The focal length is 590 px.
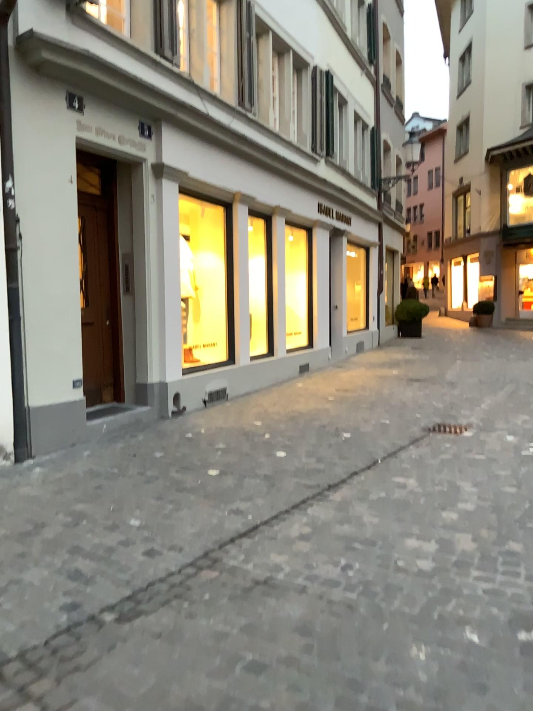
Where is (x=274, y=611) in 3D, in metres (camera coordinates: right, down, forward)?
(0.04, 1.12, 2.49)

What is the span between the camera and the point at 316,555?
3021 mm

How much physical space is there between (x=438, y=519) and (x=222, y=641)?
5.50ft

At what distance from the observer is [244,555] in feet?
10.0

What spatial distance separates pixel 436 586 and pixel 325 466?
6.65ft

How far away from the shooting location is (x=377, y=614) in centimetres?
243

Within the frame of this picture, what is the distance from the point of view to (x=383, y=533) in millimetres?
3277

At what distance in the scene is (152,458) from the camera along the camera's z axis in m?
4.83

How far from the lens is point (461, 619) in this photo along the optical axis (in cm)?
237

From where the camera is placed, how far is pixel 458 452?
4883 mm

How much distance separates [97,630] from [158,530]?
3.31 ft

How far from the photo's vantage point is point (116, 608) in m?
2.56

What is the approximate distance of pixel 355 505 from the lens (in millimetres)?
3742

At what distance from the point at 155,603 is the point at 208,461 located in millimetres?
2190

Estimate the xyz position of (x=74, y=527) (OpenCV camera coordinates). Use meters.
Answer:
(-1.12, 1.05, 3.43)

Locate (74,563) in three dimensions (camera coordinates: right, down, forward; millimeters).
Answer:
(-970, 1100, 2984)
